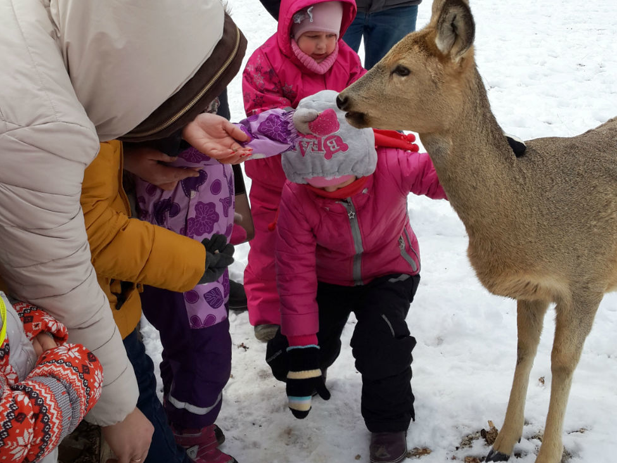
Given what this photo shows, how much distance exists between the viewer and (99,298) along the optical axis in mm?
1845

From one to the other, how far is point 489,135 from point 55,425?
6.28ft

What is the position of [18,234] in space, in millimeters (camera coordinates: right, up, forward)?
(-719, -6, 1613)

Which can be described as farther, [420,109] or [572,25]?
[572,25]

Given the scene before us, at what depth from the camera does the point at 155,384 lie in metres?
2.57

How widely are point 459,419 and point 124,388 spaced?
73.8 inches

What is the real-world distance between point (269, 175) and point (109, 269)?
5.68 feet

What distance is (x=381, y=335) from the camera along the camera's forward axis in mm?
2928

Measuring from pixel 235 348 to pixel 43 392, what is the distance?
2418 millimetres

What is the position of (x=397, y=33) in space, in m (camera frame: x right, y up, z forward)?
(0.70, 1.56, 5.08)

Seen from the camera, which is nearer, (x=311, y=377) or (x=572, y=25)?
(x=311, y=377)

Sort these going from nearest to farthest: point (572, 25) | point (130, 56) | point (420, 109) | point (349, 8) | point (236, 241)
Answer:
point (130, 56)
point (420, 109)
point (236, 241)
point (349, 8)
point (572, 25)

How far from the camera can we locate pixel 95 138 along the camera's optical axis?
1.67 m

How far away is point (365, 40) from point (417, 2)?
19.7 inches

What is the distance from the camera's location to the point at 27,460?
1468 millimetres

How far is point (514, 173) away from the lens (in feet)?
8.70

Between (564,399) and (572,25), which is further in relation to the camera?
(572,25)

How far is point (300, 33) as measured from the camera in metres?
3.48

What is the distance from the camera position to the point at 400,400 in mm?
2977

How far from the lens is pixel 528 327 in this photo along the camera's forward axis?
2.98 metres

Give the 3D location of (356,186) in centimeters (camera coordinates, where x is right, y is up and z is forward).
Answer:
(22, 20, 291)

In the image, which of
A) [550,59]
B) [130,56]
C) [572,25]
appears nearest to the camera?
[130,56]

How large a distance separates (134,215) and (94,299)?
0.85 m
